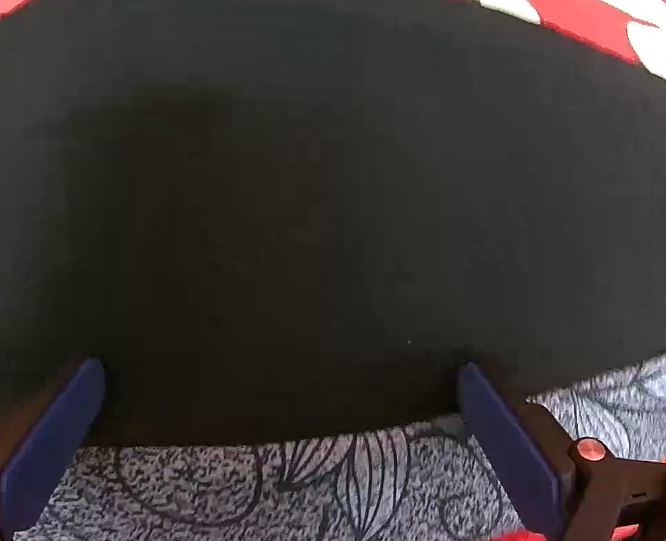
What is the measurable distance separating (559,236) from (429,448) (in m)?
0.076

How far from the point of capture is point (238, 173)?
0.111 meters

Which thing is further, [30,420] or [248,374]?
[248,374]

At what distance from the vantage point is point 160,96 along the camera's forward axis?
0.109 metres

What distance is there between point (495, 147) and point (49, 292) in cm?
13.9

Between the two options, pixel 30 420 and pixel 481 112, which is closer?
pixel 30 420

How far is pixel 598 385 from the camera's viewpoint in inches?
4.67

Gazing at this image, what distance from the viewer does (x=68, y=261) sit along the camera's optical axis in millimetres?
101

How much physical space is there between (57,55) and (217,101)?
6.1 cm

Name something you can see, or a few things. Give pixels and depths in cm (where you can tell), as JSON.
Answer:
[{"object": "pants", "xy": [249, 179], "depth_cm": 11.1}, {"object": "grey-blue patterned band", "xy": [221, 482]}]

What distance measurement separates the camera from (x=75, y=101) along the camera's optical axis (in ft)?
0.344

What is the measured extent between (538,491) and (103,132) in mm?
143

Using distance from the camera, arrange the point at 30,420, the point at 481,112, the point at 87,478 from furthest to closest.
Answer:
the point at 481,112 > the point at 87,478 > the point at 30,420

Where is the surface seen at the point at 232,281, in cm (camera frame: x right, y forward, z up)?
(-2.6, 10.8, -0.3)

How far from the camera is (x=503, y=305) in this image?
118mm

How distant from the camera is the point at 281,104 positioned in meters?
0.114

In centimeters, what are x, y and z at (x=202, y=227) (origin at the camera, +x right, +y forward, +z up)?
(-3.4, 10.8, 1.1)

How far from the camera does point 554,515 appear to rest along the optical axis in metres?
0.064
